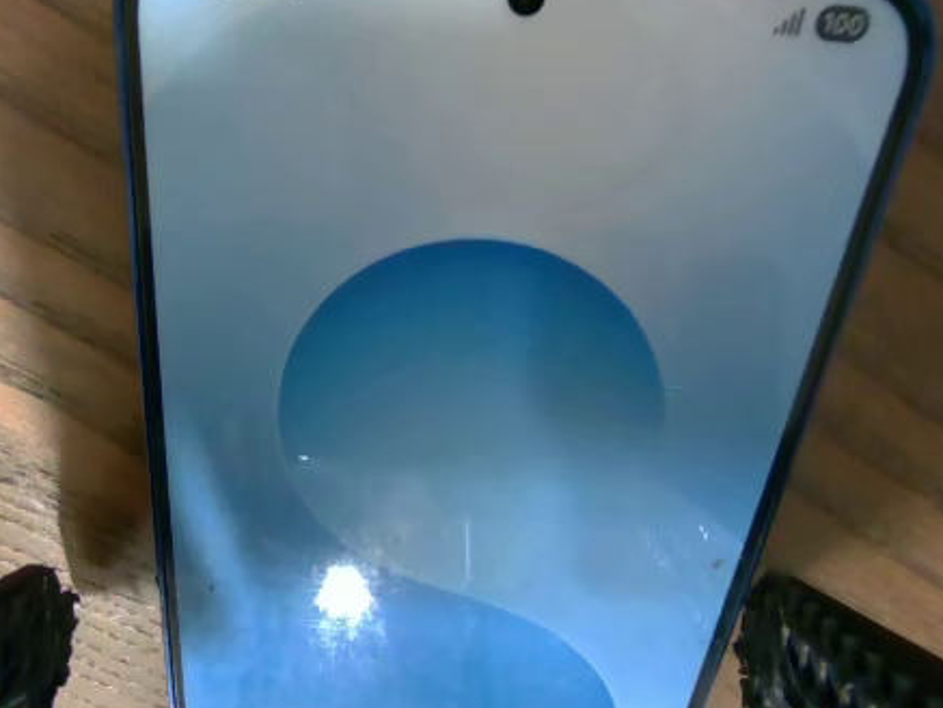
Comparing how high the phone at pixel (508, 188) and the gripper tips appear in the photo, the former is higher.
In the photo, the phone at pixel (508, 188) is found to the right of the gripper.
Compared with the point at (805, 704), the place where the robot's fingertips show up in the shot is higher.
